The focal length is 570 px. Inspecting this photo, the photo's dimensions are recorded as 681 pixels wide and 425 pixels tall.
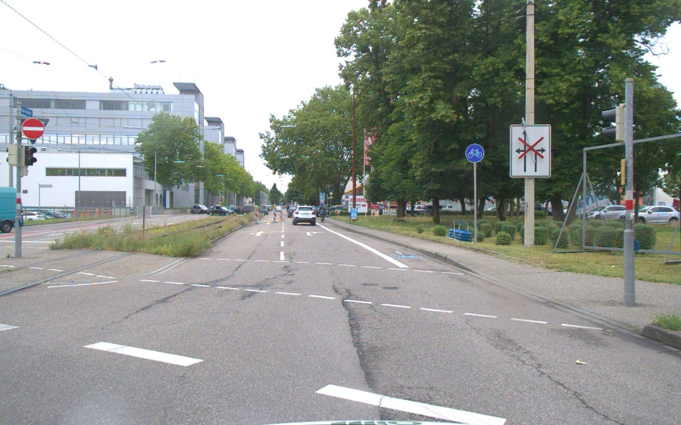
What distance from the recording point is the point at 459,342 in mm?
6420

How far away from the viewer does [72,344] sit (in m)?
6.03

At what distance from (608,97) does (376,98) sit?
2968 centimetres

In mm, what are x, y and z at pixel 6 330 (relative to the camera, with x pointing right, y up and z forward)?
(-3903, -1335, 6579)

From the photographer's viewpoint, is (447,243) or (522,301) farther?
(447,243)

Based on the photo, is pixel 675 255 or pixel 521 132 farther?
pixel 521 132

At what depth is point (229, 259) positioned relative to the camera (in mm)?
15428

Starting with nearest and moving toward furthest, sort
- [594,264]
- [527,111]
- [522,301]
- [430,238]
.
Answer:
[522,301] < [594,264] < [430,238] < [527,111]

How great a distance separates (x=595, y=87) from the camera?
34.2 meters

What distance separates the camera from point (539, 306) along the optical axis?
8.82 metres

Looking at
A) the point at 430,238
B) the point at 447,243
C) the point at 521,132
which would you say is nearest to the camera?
the point at 521,132

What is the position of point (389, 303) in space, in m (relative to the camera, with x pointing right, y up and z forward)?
(0.66, -1.38, 8.78)

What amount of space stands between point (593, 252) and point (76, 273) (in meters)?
12.8

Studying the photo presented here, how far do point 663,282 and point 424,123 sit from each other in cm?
2819

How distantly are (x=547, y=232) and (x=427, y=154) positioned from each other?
17.1 meters

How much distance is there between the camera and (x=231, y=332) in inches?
261

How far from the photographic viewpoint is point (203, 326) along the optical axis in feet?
22.8

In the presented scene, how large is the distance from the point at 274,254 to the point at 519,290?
27.7ft

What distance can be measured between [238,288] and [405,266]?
4.88 meters

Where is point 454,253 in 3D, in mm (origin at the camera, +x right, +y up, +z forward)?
(2982, -1178, 15806)

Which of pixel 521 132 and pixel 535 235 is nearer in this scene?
pixel 521 132

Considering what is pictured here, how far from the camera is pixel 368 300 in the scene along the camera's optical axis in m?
8.97

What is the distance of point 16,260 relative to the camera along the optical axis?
574 inches
